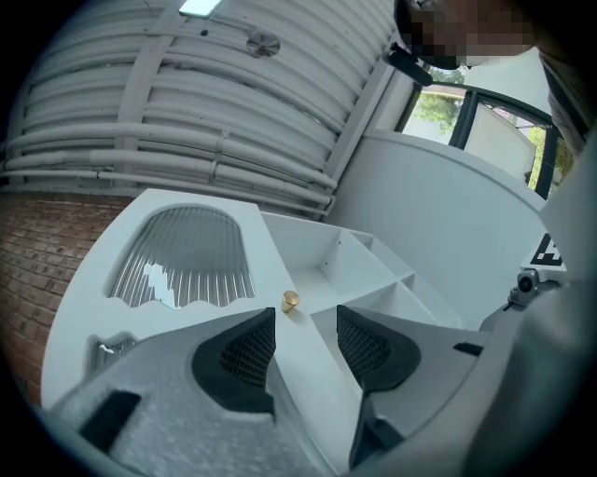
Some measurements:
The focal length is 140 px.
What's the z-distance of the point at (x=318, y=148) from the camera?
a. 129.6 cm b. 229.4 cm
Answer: a
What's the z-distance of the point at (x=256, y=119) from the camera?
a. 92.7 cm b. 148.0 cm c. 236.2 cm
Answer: a
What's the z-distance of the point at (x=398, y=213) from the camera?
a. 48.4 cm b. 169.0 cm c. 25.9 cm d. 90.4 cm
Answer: d
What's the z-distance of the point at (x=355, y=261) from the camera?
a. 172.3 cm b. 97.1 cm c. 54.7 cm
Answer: c
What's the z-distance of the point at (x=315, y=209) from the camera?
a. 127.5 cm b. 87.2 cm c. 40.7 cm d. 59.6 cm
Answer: a
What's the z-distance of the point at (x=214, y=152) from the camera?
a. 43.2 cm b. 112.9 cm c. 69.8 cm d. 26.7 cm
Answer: c
